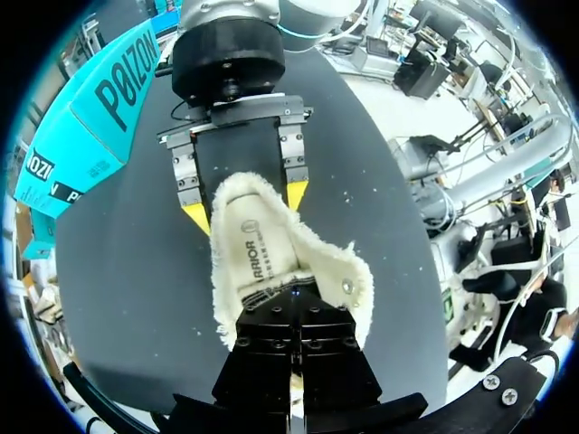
If you measured straight from the spot at pixel (158, 233) to the shoe seen at (272, 258) with a ruler, what would you get?
around 0.139 m
How far do you reckon the spot at pixel (302, 210) is from the spot at pixel (389, 158)?
around 0.164 m
What's the as-the-crow-flies distance from the spot at pixel (285, 324) to the spot at pixel (329, 283)?
around 0.060 m
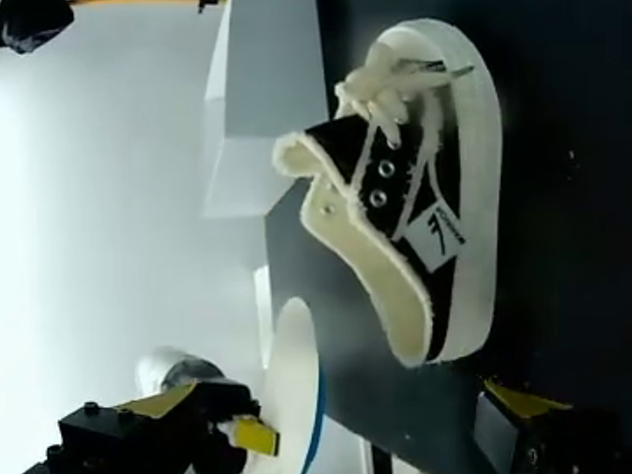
If you measured straight from the insole seen at (291, 432) to the sneaker seen at (412, 221) with a ruler, what would you get?
around 0.169 m
How far do you reckon the spot at pixel (282, 193) is from the spot at pixel (417, 219)?
around 0.473 m
What's the as-the-crow-flies distance from the spot at pixel (209, 62) to the spot at pixel (319, 424)?
around 1.889 m
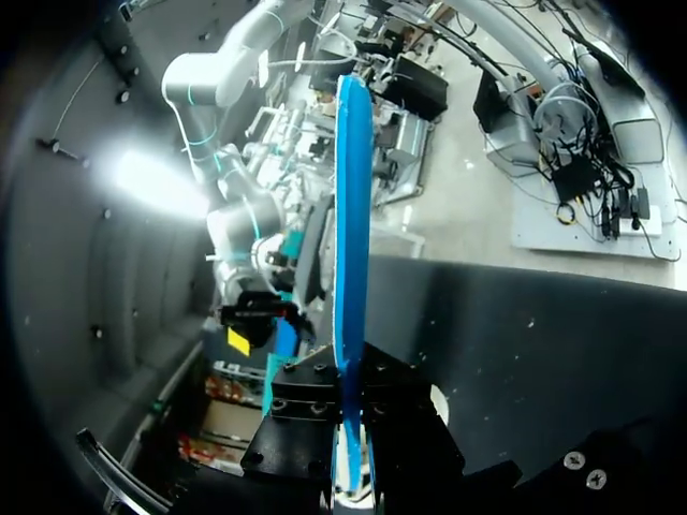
If you measured straight from the insole seen at (353, 215) to the spot at pixel (418, 217) with a ruler, what would you get?
around 1.750 m
How far do you reckon the spot at pixel (173, 379) is from the spot at pixel (469, 111)?
around 5.280 m
What's the as-the-crow-flies distance from the spot at pixel (324, 218) to the spot at pixel (516, 201)?
around 1.055 m
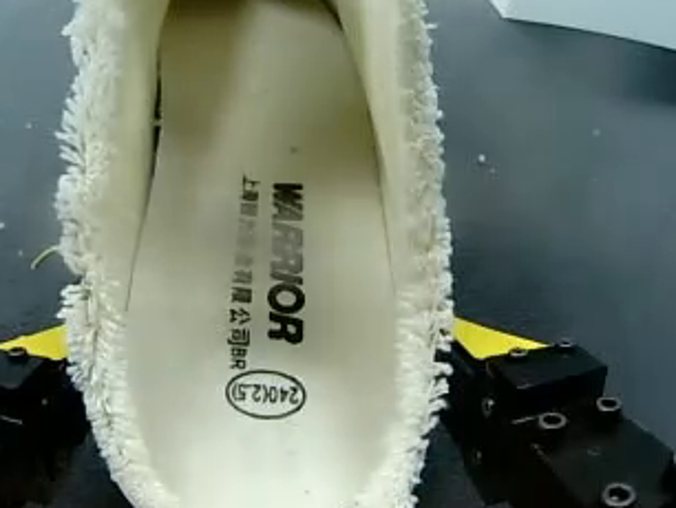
If you measured straight from the spot at pixel (65, 350) to the cream insole seen at (248, 297) with a ruler, what would you get?
around 0.042 m
How far do you reckon the spot at pixel (215, 489) is from the spot at pixel (548, 204)?
around 0.157 m
What's the as-the-crow-flies distance from the spot at pixel (12, 67) to the spot at pixel (275, 261)?
around 0.191 m
